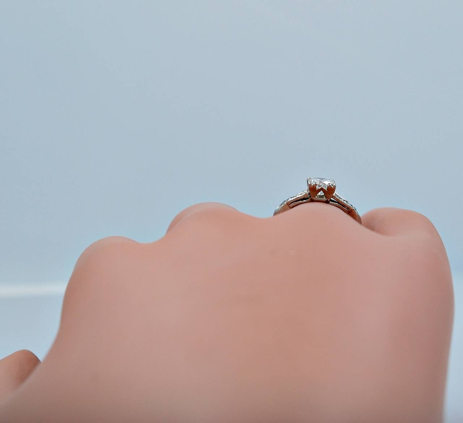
Q1. Camera-wise, the point at (256, 341) or the center diamond near (321, 183), which is closer?
A1. point at (256, 341)

Q2. Estimate the distance that separates the ring shank near (308, 199) and the prong setting near (321, 189). I need it in millimeters. Just the number.
A2. 4

Q3. Does the ring shank near (308, 199) fall at a range of less than 420 millimeters from the camera? True or false?
A3. true

Q4. Work out which of the prong setting near (321, 189) and the point at (89, 347) is closer to the camera.
A4. point at (89, 347)

Q5. Is the point at (320, 276) at less than 340 millimeters from the camera? True or false?
A5. true

Q6. I want to know how far the point at (179, 249) is from the camera. I need it in millimeters. Just the number.
A6. 158

Q7. Give the 3D distance separating the point at (320, 276) and the center diamond near (321, 183). I need it in millimeters. Just the number.
A7. 42

